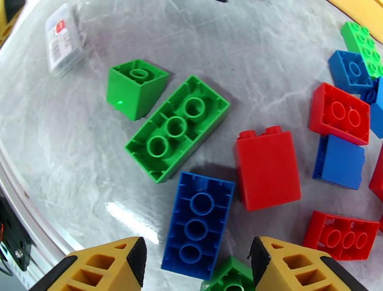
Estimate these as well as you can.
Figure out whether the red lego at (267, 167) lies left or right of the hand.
Right, I think.
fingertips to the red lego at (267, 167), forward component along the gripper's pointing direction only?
Around 2.8 cm forward.
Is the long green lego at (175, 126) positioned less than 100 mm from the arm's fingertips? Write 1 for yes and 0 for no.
1
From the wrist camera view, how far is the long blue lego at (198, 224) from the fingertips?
roughly 2.5 cm
